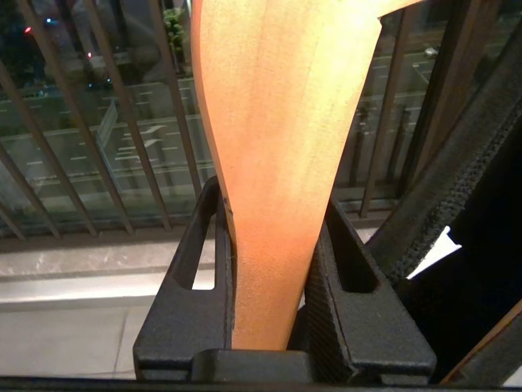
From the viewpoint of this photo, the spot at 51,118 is 0.854 m away.
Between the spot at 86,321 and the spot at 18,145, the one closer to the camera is the spot at 18,145.
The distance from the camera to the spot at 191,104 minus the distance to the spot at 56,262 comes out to -0.278 m.
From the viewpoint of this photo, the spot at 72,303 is 1.279 m away.
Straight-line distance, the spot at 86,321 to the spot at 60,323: 0.100 m.
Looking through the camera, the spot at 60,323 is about 1.267 m away.
